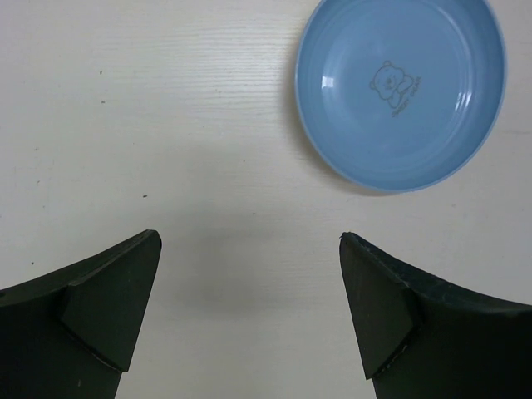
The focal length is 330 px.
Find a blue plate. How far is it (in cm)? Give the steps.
Position in the image: (401, 78)
Endpoints: (296, 96), (503, 96)
Size in pixels = 503 - 296 = 207 px
Actual size ~ 19.2 cm
Distance = focal length * actual size / size in pixels = 330 * 19.2 / 207 = 30.6 cm
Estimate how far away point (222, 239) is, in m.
0.336
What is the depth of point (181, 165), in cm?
32.0
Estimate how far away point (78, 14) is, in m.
0.289
